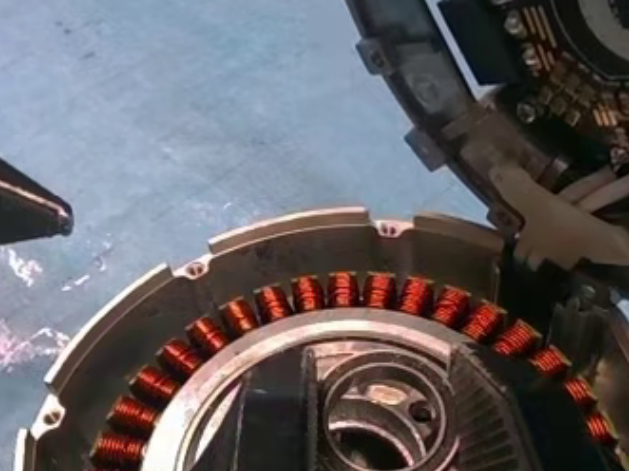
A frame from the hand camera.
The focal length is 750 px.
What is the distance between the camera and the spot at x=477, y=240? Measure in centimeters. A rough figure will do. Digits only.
13
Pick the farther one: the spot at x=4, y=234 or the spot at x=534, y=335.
spot at x=4, y=234
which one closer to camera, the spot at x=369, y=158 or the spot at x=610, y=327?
spot at x=610, y=327
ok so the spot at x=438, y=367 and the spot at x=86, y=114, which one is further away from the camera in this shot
spot at x=86, y=114
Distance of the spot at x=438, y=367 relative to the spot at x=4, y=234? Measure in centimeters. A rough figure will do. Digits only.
9
